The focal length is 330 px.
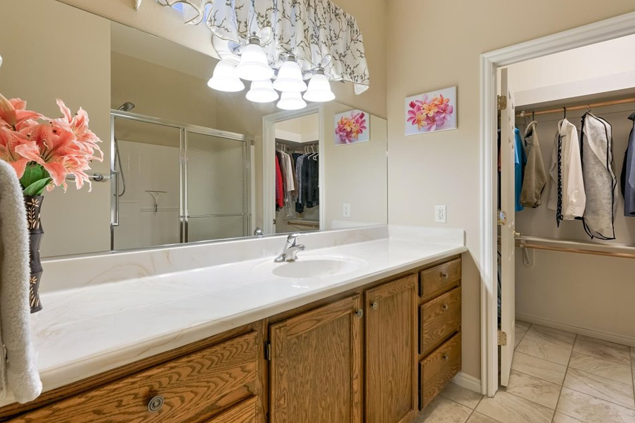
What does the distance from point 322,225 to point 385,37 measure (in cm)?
145

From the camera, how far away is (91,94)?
42.9 inches

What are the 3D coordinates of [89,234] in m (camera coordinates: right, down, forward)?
(-0.76, 0.07, 1.10)

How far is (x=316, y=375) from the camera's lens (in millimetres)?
1095

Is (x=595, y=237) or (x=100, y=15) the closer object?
(x=100, y=15)

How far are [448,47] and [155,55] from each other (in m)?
1.68

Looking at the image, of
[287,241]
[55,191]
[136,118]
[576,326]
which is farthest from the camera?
[576,326]

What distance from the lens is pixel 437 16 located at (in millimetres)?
2041

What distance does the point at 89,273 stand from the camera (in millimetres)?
1079

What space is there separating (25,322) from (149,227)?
84 centimetres

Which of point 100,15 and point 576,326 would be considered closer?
point 100,15

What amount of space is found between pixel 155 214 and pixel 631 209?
117 inches

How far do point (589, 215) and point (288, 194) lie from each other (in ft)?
7.62

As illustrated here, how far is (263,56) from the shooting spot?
144cm

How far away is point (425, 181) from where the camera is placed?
6.99 ft

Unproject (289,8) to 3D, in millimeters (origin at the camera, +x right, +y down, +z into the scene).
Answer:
(-142, -1022, 1588)

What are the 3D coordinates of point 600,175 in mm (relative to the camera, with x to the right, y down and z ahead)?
(2094, -271, 2454)

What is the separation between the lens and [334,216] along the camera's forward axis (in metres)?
2.08

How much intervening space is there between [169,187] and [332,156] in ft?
3.48

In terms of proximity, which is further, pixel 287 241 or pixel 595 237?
pixel 595 237

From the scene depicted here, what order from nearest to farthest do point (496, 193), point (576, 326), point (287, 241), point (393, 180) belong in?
point (287, 241), point (496, 193), point (393, 180), point (576, 326)

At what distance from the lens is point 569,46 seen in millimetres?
1634

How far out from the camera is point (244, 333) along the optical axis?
0.89 meters
